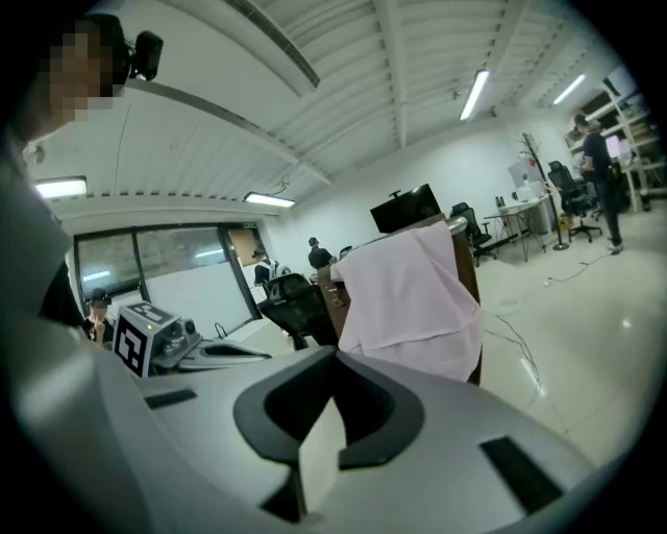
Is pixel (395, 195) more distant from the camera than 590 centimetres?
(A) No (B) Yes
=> (A) No
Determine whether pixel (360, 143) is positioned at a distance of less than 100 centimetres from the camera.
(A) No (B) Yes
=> (A) No
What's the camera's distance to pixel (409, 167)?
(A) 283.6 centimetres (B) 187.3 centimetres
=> (A) 283.6 centimetres
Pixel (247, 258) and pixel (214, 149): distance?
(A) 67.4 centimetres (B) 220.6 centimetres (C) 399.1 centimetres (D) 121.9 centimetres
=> (B) 220.6 centimetres
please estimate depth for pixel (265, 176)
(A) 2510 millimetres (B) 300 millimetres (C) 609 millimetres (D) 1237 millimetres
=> (A) 2510 millimetres
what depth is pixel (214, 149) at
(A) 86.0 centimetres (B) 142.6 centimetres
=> (B) 142.6 centimetres
